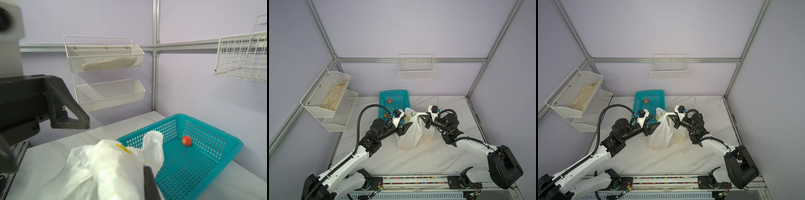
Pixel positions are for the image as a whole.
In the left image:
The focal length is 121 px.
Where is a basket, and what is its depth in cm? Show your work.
Location: (185, 167)
Edges: (162, 119), (212, 181)
Size in pixels = √((212 - 162)² + (181 - 119)²) = 80 px
True size ≈ 27.2 cm
Distance from the camera = focal length · true size / size in pixels = 121 · 27.2 / 80 = 41.1 cm
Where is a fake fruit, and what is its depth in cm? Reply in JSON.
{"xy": [186, 141], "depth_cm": 50.1}
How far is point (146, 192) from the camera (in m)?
0.062
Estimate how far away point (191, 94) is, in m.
0.591
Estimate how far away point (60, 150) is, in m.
0.525
